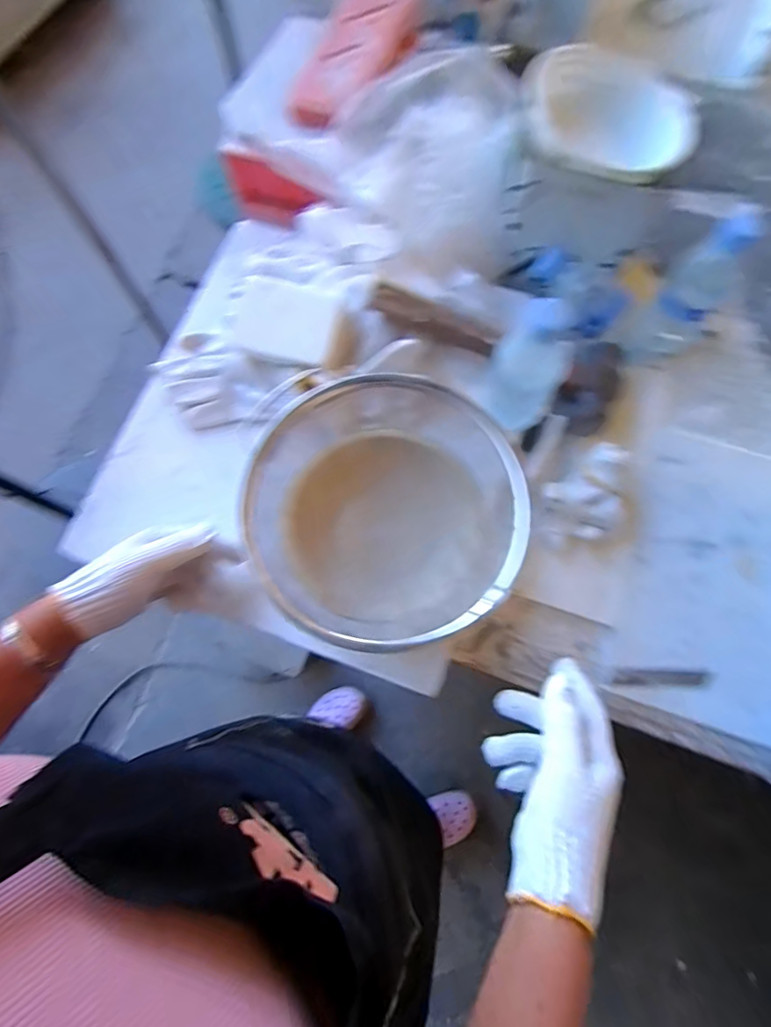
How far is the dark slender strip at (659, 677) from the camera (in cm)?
51.4
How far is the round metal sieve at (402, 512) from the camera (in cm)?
46.7
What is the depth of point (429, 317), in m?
0.518
